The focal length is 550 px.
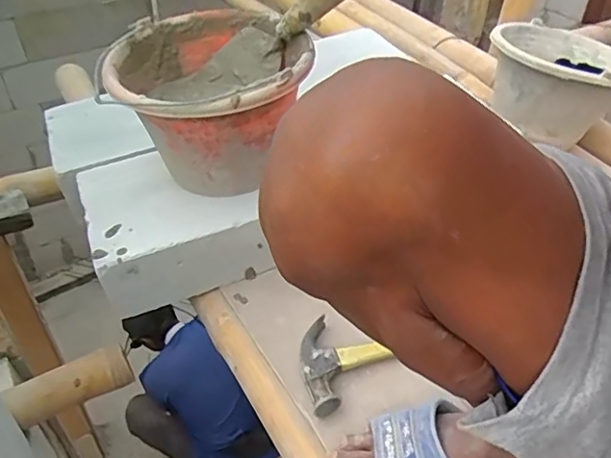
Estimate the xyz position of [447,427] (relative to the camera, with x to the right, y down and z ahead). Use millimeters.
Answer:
(134, 187, 513)

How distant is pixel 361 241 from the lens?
0.736 feet

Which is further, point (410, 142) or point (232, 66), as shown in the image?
point (232, 66)

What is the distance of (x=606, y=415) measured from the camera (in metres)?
0.292

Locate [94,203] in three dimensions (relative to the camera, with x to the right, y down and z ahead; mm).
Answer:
(-271, -33, 712)

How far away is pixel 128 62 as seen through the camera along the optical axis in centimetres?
67.2

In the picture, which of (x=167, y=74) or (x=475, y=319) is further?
(x=167, y=74)

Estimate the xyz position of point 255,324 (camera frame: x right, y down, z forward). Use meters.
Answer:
(-0.061, 0.118, 0.674)

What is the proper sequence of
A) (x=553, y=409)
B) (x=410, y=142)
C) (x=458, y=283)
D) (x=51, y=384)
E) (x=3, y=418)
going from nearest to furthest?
(x=410, y=142)
(x=458, y=283)
(x=553, y=409)
(x=3, y=418)
(x=51, y=384)

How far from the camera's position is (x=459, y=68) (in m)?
1.147

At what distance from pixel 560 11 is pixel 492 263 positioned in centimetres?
167.7

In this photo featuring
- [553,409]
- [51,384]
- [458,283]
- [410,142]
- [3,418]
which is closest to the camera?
[410,142]

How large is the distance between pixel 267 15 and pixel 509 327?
1.844 ft

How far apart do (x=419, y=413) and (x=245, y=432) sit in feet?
5.095

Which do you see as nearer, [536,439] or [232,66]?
[536,439]

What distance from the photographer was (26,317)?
1.645m

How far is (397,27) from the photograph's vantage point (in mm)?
1300

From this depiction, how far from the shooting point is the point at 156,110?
1.864ft

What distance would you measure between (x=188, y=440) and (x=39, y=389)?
1318mm

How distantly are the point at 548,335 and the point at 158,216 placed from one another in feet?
1.646

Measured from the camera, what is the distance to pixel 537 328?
0.891 ft

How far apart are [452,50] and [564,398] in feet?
3.426

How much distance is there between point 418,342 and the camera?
27.7 centimetres
